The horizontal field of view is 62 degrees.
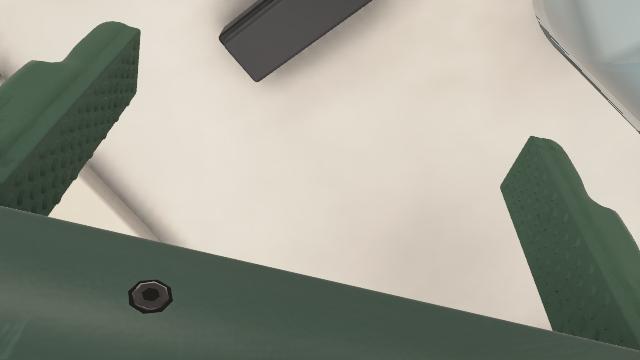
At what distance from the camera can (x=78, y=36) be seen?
0.245 meters

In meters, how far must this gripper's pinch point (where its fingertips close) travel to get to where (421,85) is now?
0.113

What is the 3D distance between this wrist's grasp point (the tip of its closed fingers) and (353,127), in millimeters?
116

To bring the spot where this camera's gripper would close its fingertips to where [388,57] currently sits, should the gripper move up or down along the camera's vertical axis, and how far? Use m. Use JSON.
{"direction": "up", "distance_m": 0.038}

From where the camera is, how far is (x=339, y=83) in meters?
0.253

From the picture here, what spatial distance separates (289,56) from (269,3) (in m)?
0.023

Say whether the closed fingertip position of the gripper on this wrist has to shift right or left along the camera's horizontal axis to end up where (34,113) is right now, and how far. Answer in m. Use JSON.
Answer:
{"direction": "left", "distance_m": 0.057}

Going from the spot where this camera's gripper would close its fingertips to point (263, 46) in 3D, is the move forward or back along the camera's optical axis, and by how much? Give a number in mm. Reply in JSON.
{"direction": "forward", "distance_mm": 67}

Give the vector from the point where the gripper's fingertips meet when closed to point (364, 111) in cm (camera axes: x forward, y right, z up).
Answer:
(10.9, 1.8, 1.5)

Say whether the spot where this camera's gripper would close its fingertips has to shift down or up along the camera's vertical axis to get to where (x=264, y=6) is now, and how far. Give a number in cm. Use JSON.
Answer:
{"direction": "up", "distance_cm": 5.3}

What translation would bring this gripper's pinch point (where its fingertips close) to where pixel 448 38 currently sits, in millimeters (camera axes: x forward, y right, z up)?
(86, 54, 45)

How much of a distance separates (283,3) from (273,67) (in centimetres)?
2.7

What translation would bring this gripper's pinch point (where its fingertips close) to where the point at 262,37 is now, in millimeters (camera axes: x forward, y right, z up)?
(65, -28, 39)

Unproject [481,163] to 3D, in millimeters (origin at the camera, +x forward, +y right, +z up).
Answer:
(276, 84, 9)

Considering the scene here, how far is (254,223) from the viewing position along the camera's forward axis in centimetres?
30.6

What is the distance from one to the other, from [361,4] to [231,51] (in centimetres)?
5.7

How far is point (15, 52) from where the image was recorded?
0.251 m

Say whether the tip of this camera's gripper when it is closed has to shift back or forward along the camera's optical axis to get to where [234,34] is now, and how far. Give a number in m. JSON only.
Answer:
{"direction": "forward", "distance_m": 0.067}

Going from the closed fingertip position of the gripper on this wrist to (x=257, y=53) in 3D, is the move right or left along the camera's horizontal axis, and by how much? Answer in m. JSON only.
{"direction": "left", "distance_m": 0.030}

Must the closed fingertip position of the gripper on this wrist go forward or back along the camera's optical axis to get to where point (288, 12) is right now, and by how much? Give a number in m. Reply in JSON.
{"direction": "forward", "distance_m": 0.059}
